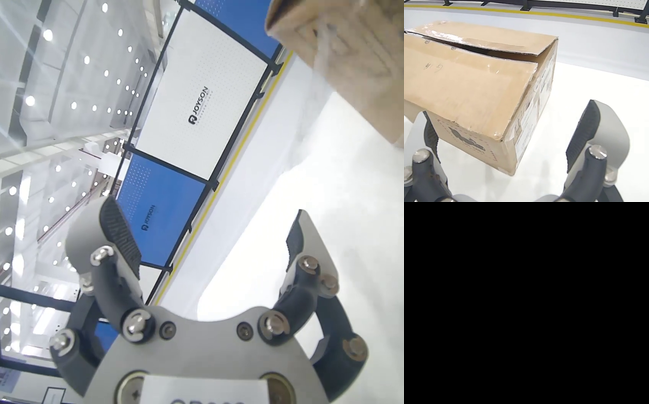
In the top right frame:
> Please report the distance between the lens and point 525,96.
22.1 cm
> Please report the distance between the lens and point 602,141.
8.4 cm
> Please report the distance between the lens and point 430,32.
30.7 cm
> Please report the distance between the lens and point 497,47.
24.8 cm
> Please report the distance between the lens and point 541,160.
33.3 cm
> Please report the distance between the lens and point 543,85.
30.7 cm
